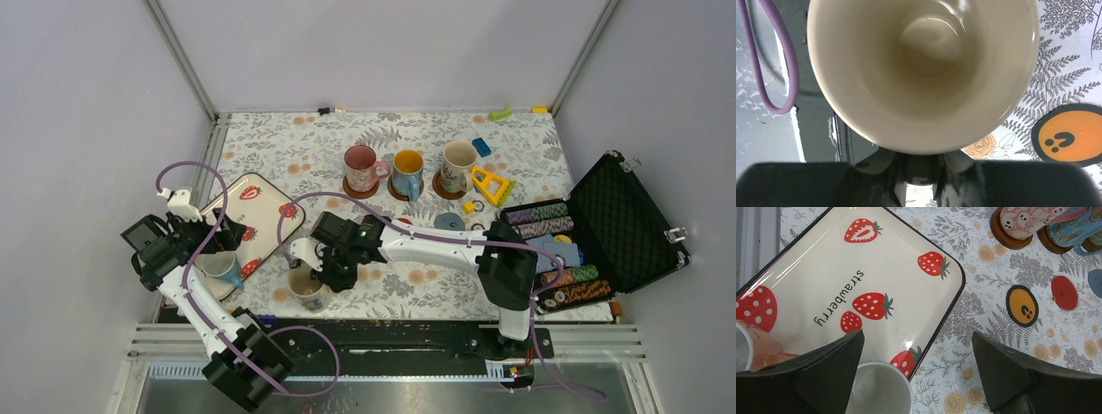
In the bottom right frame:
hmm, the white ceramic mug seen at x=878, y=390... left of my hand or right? left
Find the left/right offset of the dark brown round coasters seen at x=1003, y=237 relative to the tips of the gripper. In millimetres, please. right by 186 millimetres
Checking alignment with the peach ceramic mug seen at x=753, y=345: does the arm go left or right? left
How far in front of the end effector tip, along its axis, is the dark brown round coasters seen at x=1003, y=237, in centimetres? 30.6 centimetres
